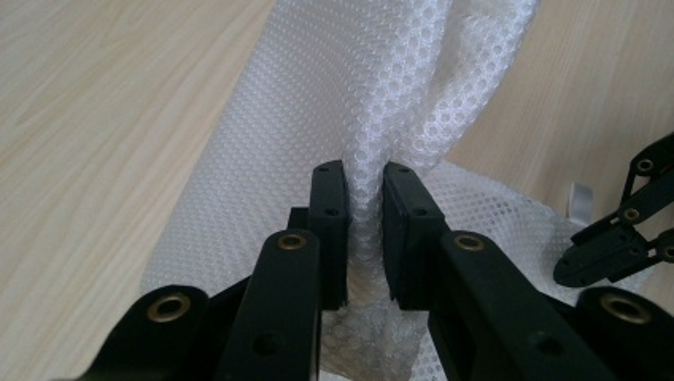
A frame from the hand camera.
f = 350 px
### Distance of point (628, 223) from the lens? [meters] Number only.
0.152

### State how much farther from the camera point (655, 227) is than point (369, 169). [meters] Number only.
0.099

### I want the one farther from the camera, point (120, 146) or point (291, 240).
point (120, 146)

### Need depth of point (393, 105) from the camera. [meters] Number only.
0.105

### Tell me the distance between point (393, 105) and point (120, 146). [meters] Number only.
0.184

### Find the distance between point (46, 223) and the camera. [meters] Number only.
0.192

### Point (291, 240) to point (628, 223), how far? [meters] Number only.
0.159

